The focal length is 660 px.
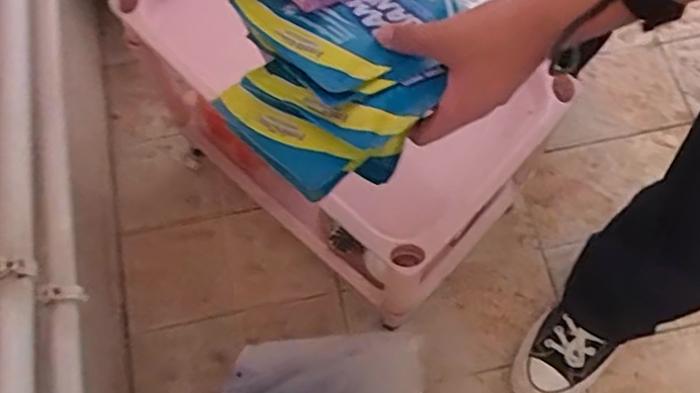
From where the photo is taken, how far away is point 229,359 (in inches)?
35.21

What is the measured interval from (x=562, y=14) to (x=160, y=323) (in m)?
0.691

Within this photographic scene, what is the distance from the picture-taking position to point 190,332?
2.955 feet

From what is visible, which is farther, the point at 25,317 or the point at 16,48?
the point at 16,48

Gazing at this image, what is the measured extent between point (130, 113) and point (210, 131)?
0.726 ft

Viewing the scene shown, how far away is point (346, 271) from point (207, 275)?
212 millimetres

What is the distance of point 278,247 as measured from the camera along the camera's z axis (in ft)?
3.066

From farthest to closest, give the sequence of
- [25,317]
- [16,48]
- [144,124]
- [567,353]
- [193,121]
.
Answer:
[144,124] → [193,121] → [567,353] → [16,48] → [25,317]

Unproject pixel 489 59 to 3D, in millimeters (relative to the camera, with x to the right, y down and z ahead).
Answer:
(93, -91, 438)

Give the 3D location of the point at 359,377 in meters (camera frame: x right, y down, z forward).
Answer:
(0.011, 0.191, 0.693)

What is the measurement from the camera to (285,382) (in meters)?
0.713

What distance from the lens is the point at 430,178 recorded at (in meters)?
0.672

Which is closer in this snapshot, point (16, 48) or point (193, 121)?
point (16, 48)

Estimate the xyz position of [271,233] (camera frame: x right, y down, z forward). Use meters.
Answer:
(-0.112, 0.054, 0.949)

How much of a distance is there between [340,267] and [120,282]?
32.3 centimetres

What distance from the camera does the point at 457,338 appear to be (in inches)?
34.76

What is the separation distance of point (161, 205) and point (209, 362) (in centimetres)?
24.0

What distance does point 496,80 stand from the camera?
440 millimetres

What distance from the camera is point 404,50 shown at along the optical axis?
0.462 m

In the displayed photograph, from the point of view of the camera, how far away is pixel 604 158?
3.202 feet

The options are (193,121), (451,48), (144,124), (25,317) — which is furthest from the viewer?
(144,124)

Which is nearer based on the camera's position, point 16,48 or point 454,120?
point 454,120

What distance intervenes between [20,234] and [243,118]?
0.246 m
